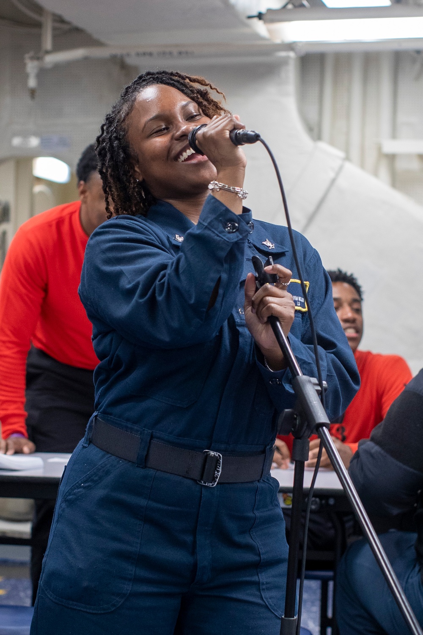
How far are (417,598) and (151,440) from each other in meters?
1.08

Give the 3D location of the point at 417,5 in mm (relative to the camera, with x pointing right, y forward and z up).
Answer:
(1060, 3650, 1607)

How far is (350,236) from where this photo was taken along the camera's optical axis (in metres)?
4.54

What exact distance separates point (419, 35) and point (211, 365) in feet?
11.4

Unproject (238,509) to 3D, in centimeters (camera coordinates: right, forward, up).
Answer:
(4, 113, -31)

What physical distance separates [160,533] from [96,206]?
6.22ft

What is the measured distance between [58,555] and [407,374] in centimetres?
233

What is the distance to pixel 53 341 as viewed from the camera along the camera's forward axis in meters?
2.85

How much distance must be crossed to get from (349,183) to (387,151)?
318mm

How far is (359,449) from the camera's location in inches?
79.1

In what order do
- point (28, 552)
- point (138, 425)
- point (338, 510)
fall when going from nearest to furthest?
1. point (138, 425)
2. point (338, 510)
3. point (28, 552)

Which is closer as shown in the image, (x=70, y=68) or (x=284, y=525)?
(x=284, y=525)

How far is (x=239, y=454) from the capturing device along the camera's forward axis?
114cm

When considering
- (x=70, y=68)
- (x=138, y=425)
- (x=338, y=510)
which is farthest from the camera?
(x=70, y=68)

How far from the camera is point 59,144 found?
4.86m

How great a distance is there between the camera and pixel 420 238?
4449mm

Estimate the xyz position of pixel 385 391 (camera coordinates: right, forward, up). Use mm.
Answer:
(755, 3082, -323)

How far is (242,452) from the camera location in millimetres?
1140

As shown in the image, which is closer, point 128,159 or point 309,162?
point 128,159

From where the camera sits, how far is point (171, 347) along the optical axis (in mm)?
1063

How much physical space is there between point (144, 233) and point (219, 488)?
17.0 inches

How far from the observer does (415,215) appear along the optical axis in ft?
14.6

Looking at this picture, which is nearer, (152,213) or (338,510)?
(152,213)
